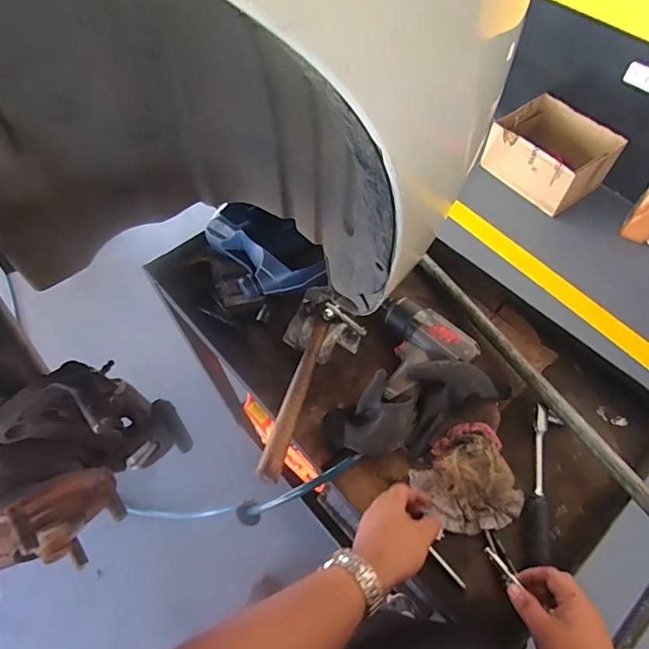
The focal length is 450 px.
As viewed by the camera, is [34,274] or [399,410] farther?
[399,410]

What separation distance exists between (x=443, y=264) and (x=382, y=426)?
0.356 metres

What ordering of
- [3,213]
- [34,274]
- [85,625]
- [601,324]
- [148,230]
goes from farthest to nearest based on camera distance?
[148,230]
[601,324]
[85,625]
[34,274]
[3,213]

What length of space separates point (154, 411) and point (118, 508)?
0.100m

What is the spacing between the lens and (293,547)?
4.493ft

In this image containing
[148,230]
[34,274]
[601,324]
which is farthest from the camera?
[148,230]

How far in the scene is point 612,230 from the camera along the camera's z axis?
6.231ft

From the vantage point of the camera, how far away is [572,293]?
1.755m

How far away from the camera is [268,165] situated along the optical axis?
51.6 cm

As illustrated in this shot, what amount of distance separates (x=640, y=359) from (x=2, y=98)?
1876mm

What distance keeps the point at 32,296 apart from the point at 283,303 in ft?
4.621

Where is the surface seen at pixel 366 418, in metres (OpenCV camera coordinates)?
(0.062, 0.140, 0.673)

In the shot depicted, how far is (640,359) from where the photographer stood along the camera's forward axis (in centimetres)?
159.8

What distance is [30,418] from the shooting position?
33.1 centimetres

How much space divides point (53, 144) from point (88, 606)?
1367mm

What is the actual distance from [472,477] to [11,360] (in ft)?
1.950

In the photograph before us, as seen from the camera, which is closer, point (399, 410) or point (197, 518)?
point (399, 410)

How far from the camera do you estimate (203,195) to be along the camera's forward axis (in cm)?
57.4

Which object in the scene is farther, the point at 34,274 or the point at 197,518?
the point at 197,518

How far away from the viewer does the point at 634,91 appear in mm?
1818

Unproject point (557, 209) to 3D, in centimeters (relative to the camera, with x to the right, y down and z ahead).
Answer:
(99.7, -49.0, 193.5)

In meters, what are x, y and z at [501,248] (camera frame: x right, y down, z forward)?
(0.730, -0.311, 1.862)

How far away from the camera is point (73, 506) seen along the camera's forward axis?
37.1 centimetres
